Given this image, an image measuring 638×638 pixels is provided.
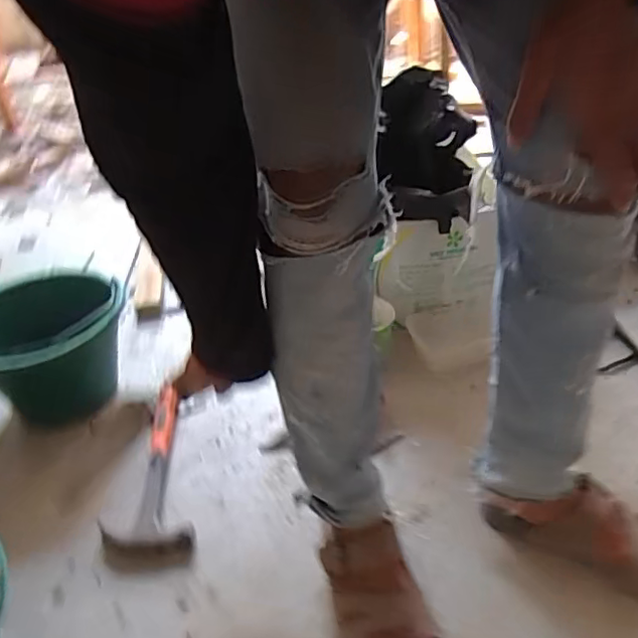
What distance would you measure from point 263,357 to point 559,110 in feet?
1.140

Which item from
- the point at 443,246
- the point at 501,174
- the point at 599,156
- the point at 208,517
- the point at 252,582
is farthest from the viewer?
the point at 443,246

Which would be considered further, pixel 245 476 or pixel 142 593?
pixel 245 476

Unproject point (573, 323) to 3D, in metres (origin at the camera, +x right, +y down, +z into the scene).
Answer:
(0.255, 0.005, 0.587)

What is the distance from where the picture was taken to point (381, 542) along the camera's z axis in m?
0.674

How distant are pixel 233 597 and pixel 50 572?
0.244m

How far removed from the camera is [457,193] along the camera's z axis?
935 mm

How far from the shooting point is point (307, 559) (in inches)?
28.73

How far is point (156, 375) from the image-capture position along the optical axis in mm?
1154

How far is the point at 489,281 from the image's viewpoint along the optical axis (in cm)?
106.7

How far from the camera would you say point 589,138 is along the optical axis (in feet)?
1.513

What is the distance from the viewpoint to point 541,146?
47.9 centimetres

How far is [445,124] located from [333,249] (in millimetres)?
561

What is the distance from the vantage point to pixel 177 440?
0.908 meters

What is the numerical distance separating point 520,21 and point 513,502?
53.8 cm

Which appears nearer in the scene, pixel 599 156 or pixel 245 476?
pixel 599 156

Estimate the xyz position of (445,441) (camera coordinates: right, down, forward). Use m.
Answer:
(0.201, 0.195, 0.928)

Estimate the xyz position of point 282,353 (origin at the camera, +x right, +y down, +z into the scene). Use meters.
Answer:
(-0.037, 0.035, 0.591)

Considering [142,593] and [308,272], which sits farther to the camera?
[142,593]

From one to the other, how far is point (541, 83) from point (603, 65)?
45 millimetres

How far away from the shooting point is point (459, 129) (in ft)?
3.005

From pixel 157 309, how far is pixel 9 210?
0.888 m

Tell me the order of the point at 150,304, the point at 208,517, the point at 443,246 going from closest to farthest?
1. the point at 208,517
2. the point at 443,246
3. the point at 150,304
